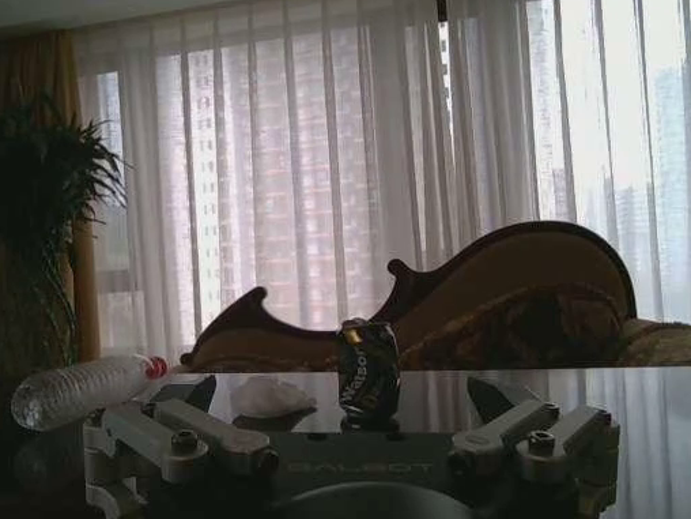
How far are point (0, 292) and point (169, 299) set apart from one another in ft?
3.008

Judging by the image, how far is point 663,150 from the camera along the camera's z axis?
242.9 cm

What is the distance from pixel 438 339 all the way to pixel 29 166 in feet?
5.517

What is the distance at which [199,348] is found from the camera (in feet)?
6.853

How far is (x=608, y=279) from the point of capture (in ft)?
5.981

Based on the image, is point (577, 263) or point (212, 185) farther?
point (212, 185)

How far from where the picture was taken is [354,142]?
8.649 feet

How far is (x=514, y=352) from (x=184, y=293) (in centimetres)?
176.9

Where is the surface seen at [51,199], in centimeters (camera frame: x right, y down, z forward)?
(-119.4, -24.3, 209.1)

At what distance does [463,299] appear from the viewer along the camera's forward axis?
1898 millimetres

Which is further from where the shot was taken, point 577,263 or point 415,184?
point 415,184

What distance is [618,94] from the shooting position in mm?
2465

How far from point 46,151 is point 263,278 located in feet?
3.725

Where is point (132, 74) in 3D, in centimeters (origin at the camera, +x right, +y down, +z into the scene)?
(-116.0, -101.0, 283.8)

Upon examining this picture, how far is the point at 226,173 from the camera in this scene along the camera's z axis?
2735mm

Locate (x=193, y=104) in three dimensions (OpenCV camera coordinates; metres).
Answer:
(-0.800, -0.819, 2.770)

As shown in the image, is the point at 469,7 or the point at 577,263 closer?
the point at 577,263

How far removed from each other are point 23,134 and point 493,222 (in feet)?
6.626

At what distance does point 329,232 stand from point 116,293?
1234 millimetres

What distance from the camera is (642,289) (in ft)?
7.948

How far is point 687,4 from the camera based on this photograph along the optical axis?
7.943 ft
